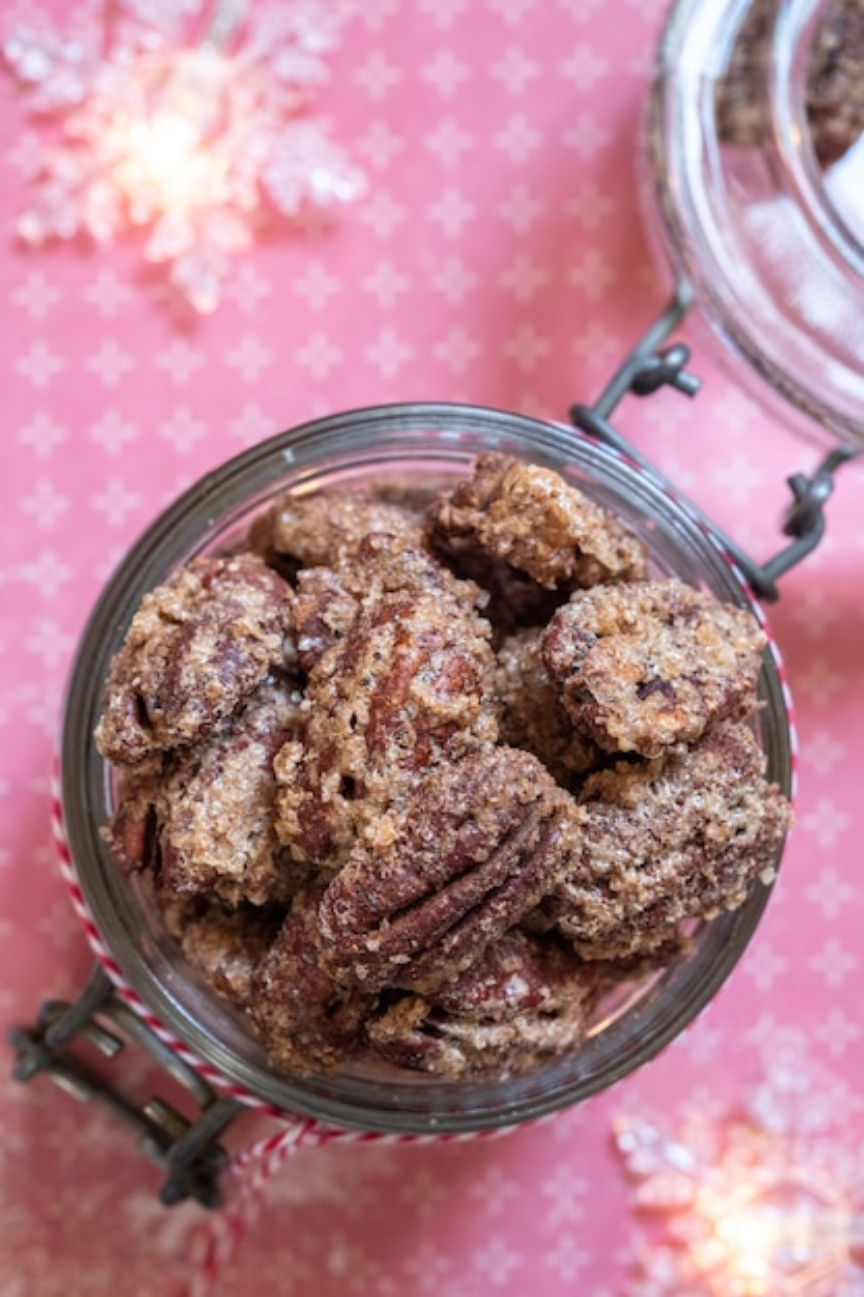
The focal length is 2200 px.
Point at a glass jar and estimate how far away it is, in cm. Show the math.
Position in the image: (216, 529)
Opposite edges: (390, 411), (396, 1132)
Apparent size = √((396 − 390)² + (1132 − 411)²) = 721 px
Real size ≈ 9.3 cm
Distance from the camera = focal length × real size / apparent size = 2200 × 9.3 / 721 = 28.4 cm
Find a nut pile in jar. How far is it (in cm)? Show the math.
Position in the image: (438, 771)
Opposite edges: (121, 796), (755, 746)
Apparent size = √((755 − 121)² + (796 − 746)²) = 636 px
Real size ≈ 7.4 cm
Distance from the camera = focal length × real size / apparent size = 2200 × 7.4 / 636 = 25.6 cm
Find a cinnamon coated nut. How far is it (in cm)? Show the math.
Position in the image: (384, 703)
Opposite edges: (309, 860), (446, 574)
Apparent size = √((446 − 309)² + (860 − 574)²) = 317 px
Real size ≈ 3.6 cm
Distance from the camera = focal length × real size / apparent size = 2200 × 3.6 / 317 = 25.0 cm
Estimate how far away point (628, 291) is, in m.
0.340
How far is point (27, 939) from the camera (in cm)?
33.0
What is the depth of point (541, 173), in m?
0.339
